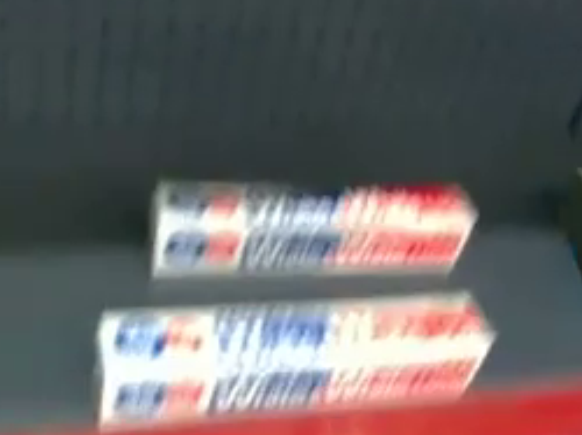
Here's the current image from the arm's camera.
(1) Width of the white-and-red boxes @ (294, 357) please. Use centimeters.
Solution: Approx. 5.5 centimeters
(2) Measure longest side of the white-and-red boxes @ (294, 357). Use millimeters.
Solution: Approx. 212 millimeters
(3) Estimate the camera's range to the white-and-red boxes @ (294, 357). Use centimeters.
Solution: Approx. 38.6 centimeters
